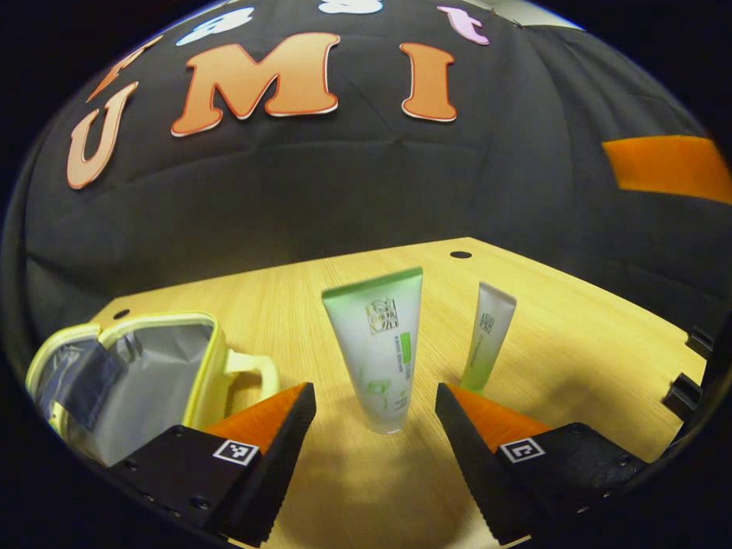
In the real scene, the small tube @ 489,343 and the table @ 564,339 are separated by 21.5 cm, point to point.
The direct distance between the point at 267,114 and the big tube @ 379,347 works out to 59.6 cm.
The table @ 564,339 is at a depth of 26.6 cm.
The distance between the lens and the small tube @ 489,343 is 16.9 cm.
